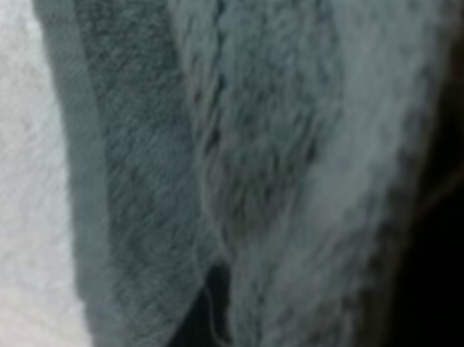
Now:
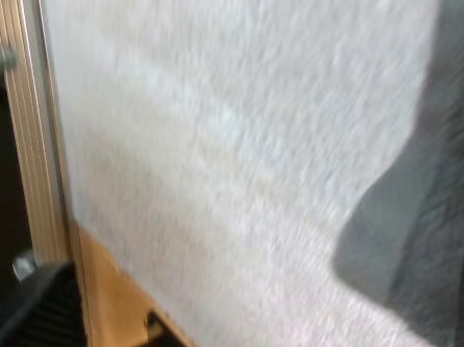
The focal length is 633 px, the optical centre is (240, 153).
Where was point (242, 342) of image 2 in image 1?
out of view
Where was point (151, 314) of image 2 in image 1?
out of view
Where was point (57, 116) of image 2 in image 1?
out of view
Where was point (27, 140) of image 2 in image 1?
out of view
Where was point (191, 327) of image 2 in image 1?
out of view
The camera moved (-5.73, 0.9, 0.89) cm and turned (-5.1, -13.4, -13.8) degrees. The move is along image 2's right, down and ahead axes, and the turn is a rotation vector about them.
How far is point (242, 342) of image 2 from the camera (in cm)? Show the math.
Same point in image 1: out of view, so can't triangulate
Depth by eye ≈ 40.6 cm
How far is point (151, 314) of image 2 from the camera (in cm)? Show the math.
Same point in image 1: out of view, so can't triangulate
Depth by eye ≈ 51.8 cm
